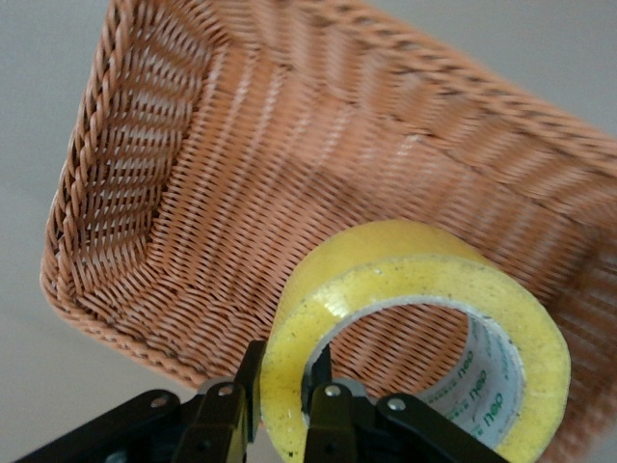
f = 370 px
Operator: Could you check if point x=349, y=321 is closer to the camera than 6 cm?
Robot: No
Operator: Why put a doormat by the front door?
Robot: To keep dirt from being tracked inside
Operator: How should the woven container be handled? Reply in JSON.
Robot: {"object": "woven basket", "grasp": "pinch the braided rim", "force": "gentle", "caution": "avoid crushing or snagging the weave"}
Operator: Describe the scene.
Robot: A black gripper holds a roll of yellowish tape over a brown woven basket. The basket looks empty and rests on a plain grey surface.
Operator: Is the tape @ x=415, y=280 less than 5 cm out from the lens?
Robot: No
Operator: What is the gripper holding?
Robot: The gripper is holding a roll of yellowish tape by its rim.
